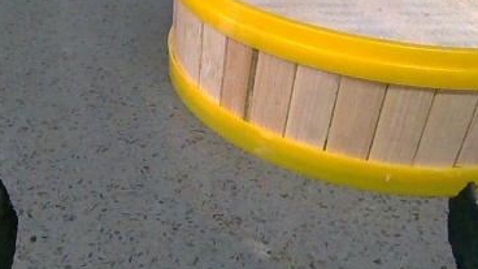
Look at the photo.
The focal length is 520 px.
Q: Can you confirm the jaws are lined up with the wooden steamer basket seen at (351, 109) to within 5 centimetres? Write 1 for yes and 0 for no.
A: 0
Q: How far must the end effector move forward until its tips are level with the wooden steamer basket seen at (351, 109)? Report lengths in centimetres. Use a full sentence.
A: Measured along the approach axis, the fingertips are short of the wooden steamer basket seen at (351, 109) by 9.9 centimetres.
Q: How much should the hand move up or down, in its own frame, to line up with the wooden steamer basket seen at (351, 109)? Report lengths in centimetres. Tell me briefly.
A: It's 3.5 centimetres down in the gripper's frame.
